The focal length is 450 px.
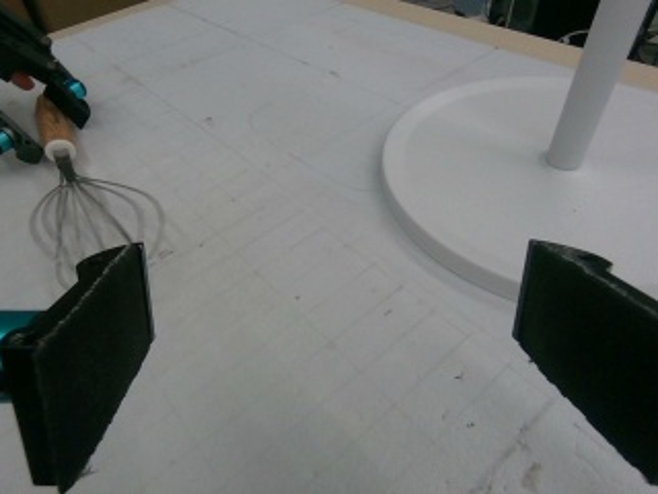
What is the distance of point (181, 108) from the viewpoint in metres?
0.364

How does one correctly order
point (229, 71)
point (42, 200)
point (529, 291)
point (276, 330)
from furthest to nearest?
point (229, 71) > point (42, 200) > point (276, 330) > point (529, 291)

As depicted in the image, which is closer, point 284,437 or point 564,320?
point 564,320

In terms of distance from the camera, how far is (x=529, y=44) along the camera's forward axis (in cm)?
41.5

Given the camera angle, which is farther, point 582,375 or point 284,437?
point 284,437

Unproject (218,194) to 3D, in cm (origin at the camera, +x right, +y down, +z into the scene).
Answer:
(-7.1, -3.4, 28.3)

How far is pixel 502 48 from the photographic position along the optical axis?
16.14 inches

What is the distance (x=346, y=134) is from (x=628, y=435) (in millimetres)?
275

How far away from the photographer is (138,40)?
477mm

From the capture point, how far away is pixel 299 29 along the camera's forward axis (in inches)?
18.32

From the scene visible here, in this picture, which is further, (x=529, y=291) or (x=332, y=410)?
(x=332, y=410)

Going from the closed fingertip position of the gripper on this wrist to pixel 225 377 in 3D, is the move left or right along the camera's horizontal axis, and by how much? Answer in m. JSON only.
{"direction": "left", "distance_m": 0.044}

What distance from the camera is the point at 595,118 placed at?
0.245 m

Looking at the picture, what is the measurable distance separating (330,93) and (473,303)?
223 millimetres

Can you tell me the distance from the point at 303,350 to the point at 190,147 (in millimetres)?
193

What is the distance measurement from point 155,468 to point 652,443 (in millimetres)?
161

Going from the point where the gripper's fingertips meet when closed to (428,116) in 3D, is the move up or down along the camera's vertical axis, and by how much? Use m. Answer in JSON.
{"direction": "up", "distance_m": 0.096}

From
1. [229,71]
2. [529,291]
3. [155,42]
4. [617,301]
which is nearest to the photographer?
[617,301]

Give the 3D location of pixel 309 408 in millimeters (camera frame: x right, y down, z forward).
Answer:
(-9, 67, 184)

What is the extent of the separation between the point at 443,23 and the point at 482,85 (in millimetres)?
159

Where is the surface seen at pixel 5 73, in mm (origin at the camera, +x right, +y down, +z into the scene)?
(-244, -131, 312)

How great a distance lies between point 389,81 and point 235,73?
0.140m

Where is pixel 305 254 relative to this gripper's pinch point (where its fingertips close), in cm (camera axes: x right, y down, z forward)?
(-1.1, -0.2, 13.2)

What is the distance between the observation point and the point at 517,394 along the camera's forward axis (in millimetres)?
188

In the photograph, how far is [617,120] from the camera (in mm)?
302

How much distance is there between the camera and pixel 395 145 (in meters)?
0.290

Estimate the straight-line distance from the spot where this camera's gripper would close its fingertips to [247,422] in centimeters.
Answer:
9.9
